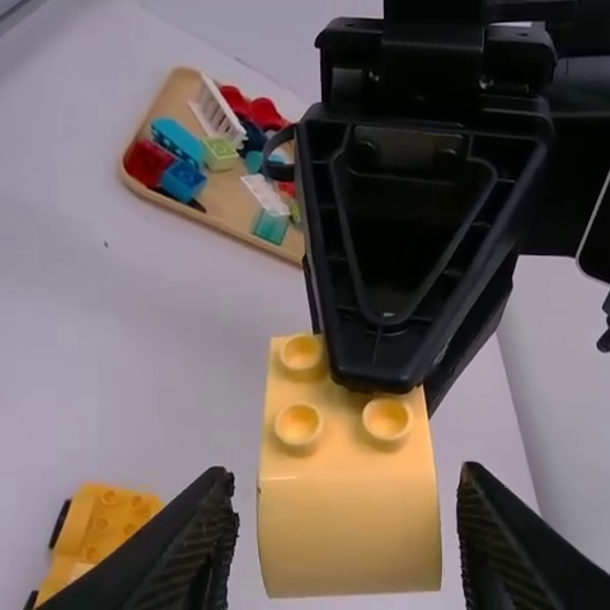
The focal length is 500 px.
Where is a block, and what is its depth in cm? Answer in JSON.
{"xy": [348, 535], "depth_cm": 8.5}
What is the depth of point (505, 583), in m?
0.07
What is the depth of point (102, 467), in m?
0.32
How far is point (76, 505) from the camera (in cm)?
27.9
